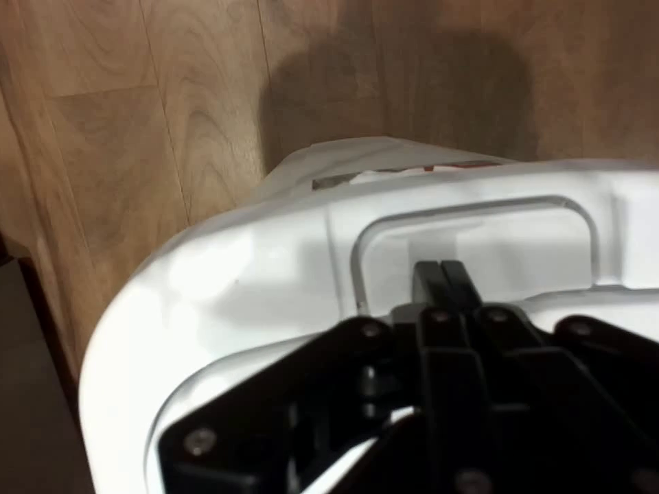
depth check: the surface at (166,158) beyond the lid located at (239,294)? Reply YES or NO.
YES
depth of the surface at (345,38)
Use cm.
around 70.8 cm
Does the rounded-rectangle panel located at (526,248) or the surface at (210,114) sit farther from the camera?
the surface at (210,114)
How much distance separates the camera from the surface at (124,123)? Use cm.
around 72.8 cm
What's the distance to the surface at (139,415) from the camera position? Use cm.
around 18.6 cm
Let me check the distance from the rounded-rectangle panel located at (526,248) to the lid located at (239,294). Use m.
around 0.103 m
